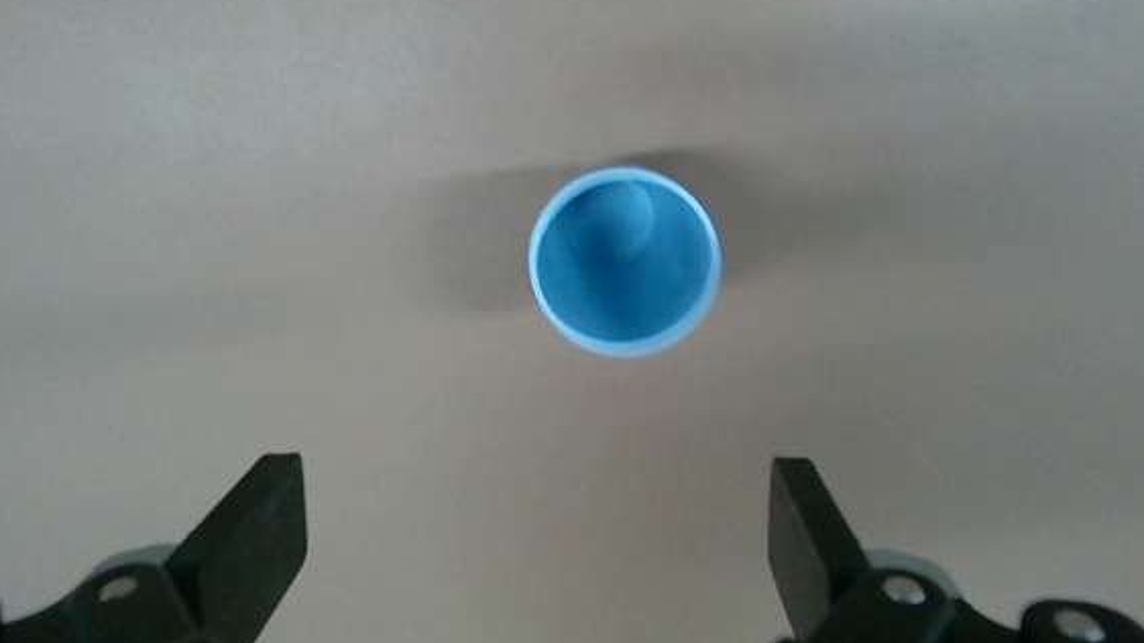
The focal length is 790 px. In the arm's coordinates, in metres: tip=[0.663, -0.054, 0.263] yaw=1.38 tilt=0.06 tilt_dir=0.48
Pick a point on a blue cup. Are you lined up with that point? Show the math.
Blue cup: at (623, 239)
Going straight down, the gripper lands at: (548, 301)
Error right in the picture ≈ 0.039 m
Error up in the picture ≈ 0.011 m
Picture right, in the arm's axes = (cos(yaw), sin(yaw)) = (cos(1.38), sin(1.38)) = (0.190, 0.982)
Picture up, in the arm's axes = (-sin(yaw), cos(yaw)) = (-0.982, 0.190)
Move = error right * picture right + error up * picture up = 0.039 * (0.190, 0.982) + 0.011 * (-0.982, 0.190) = (-0.003, 0.040) m
New position = tip + move = (0.663, -0.054) + (-0.003, 0.040) = (0.660, -0.014) m
Distance to move = sqrt((-0.003)^2 + 0.040^2) = 0.040 m
Lined up (within 0.02 m)? 0.040 >= 0.02, so no
